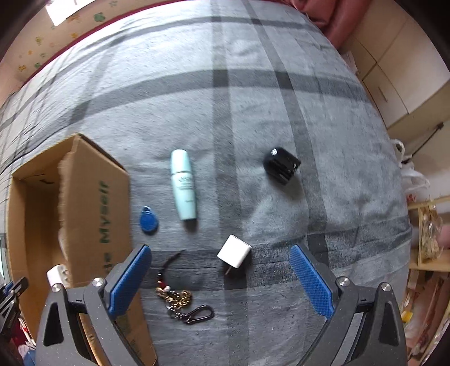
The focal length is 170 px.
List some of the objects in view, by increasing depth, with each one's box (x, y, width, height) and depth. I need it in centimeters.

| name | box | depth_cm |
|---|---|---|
| white plastic object | [217, 235, 34, 33] | 18.1 |
| metal keychain | [156, 251, 58, 74] | 18.6 |
| black plastic object | [263, 147, 38, 38] | 19.3 |
| light blue bottle | [171, 149, 26, 71] | 19.8 |
| blue key fob | [140, 206, 18, 28] | 20.4 |

